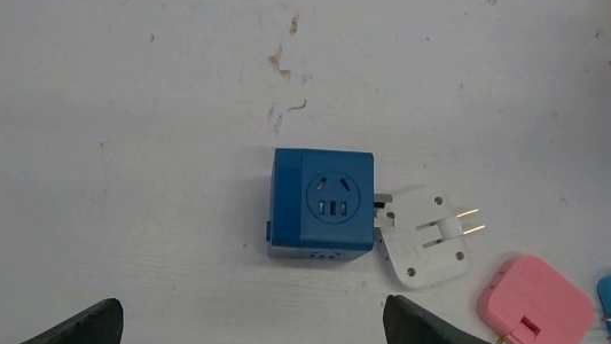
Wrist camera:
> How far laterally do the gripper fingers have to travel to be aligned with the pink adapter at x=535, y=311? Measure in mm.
Right: 179 millimeters
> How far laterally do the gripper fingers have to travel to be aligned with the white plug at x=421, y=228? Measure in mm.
Right: 105 millimeters
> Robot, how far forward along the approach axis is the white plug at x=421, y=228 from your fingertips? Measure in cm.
Approximately 11.9 centimeters
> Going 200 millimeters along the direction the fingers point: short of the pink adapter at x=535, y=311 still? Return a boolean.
False
